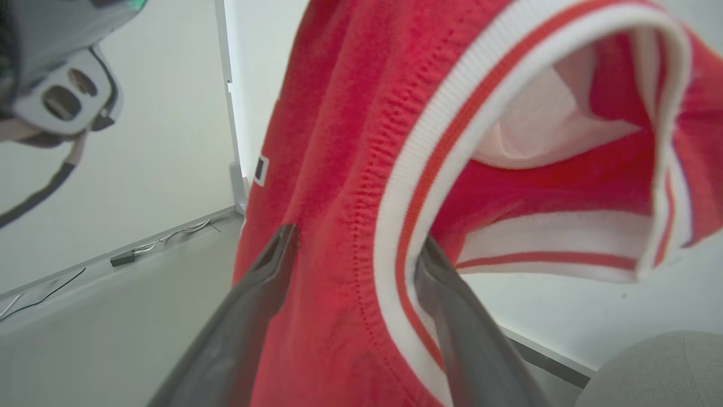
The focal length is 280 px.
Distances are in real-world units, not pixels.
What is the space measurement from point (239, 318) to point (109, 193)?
951 millimetres

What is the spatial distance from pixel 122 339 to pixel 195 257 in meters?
0.31

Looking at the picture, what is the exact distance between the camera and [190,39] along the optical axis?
73.5 centimetres

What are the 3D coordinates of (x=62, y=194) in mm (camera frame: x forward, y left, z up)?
(659, 756, 85)

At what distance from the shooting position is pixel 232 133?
0.92 m

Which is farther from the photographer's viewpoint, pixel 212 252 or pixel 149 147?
pixel 212 252

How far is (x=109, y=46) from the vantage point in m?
0.62

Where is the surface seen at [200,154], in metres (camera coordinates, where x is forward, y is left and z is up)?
(0.869, 0.513, 0.233)

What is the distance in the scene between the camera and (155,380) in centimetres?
54.7

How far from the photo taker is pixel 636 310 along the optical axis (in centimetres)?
46.7

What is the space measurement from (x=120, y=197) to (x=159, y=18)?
1.620ft

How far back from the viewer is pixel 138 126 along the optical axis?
2.395ft

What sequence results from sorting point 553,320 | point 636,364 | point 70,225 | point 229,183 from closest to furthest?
point 636,364 → point 553,320 → point 70,225 → point 229,183

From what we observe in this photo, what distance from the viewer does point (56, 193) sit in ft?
2.13

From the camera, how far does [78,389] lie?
514 mm

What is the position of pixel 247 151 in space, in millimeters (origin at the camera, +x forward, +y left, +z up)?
(991, 409, 275)

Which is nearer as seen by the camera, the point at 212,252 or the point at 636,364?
the point at 636,364

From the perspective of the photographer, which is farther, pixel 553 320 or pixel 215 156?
pixel 215 156

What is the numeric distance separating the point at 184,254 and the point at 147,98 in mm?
476

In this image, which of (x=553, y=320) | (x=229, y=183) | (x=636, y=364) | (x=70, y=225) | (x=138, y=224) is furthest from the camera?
(x=229, y=183)

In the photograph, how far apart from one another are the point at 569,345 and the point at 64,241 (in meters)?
1.26

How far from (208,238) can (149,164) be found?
0.30m

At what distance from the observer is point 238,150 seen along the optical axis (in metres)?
0.95
